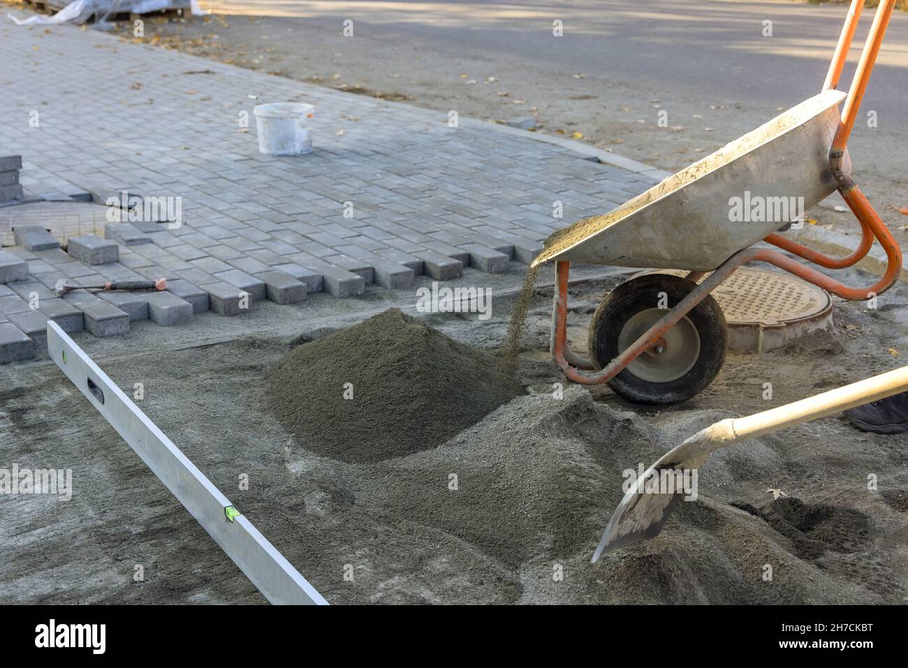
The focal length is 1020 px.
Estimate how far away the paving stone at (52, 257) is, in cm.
635.5
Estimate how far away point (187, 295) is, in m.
5.832
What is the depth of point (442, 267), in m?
6.367
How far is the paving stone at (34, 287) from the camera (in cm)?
579.3
